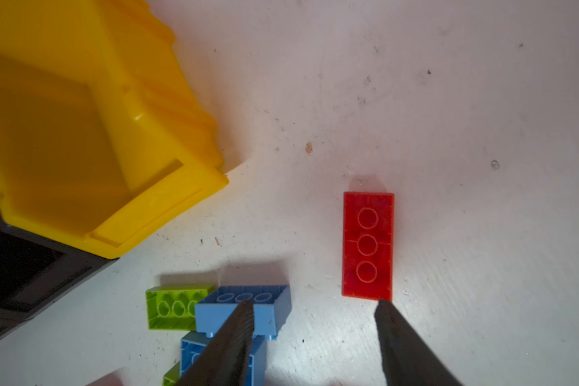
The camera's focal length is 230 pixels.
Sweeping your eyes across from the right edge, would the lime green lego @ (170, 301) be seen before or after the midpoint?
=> after
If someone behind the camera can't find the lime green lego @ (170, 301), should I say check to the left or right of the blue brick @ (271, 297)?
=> left
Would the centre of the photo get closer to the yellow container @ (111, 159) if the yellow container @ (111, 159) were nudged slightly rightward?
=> yes
